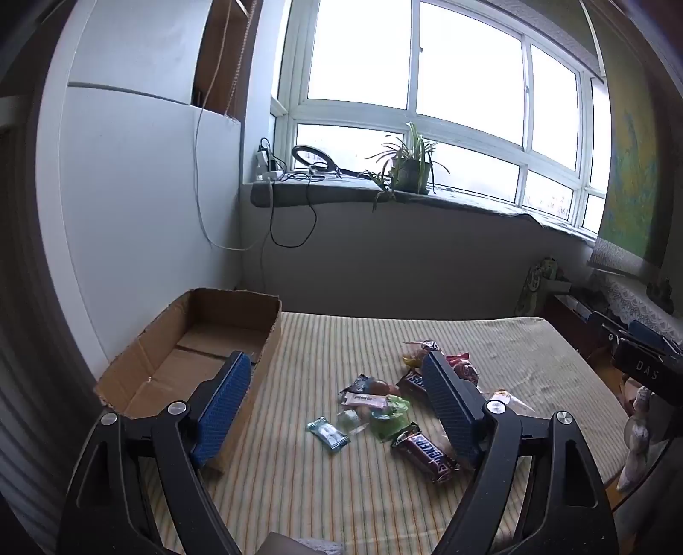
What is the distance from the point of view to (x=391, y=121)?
1284 millimetres

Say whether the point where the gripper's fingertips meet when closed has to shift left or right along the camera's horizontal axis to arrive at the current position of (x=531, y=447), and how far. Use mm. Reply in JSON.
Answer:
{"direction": "right", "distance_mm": 61}

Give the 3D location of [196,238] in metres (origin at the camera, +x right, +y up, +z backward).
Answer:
(-0.309, 0.099, -0.516)

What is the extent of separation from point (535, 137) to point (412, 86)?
0.984 m

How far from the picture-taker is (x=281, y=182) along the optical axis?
744 millimetres

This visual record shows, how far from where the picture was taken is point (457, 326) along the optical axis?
18.28 inches

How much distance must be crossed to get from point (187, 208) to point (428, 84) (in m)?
1.553

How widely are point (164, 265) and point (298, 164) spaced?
1.160 meters

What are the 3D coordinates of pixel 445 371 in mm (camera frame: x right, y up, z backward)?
(42, -34, -91)

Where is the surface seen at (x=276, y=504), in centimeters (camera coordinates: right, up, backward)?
(-5.4, -19.9, -17.0)

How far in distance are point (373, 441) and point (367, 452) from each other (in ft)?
0.055

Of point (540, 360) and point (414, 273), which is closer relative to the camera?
point (540, 360)

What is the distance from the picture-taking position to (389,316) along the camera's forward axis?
36.11 inches

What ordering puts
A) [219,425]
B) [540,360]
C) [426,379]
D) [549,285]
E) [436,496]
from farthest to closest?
[549,285], [540,360], [436,496], [426,379], [219,425]

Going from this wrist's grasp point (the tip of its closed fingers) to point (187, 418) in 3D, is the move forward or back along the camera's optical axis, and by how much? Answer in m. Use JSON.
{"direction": "back", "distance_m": 0.065}

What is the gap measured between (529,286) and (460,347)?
0.739m

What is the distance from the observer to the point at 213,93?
578 mm

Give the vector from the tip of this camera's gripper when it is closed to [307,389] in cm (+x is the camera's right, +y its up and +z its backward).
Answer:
(-3.7, -9.9, -18.3)

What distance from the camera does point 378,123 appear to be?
1290 millimetres

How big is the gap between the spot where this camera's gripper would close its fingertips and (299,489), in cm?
17.1

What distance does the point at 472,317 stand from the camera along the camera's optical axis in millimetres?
940

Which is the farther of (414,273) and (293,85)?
(293,85)

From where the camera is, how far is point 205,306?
1.328ft

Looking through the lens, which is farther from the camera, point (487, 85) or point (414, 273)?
point (487, 85)

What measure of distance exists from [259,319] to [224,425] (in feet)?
1.089

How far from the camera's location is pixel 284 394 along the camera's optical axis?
11.92 inches

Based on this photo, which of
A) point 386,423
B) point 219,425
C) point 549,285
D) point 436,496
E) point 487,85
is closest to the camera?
point 219,425
